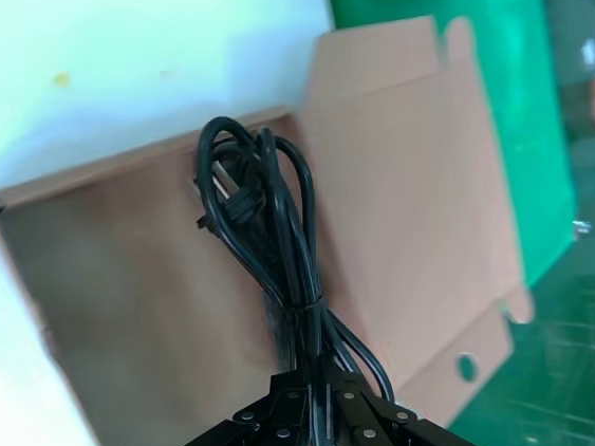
Query: Is the open cardboard box @ (x=148, y=287) less than 12 cm from the camera?
Result: No
Query: Give me the range from the camera to the surface at (x=193, y=1). Round it.
Result: 29 cm
Query: What's the range from the camera to the surface at (x=403, y=296)? Round it.
Result: 33 cm
Query: I want to know how far the surface at (x=2, y=372) is from the camera. Round it.
Result: 21 cm
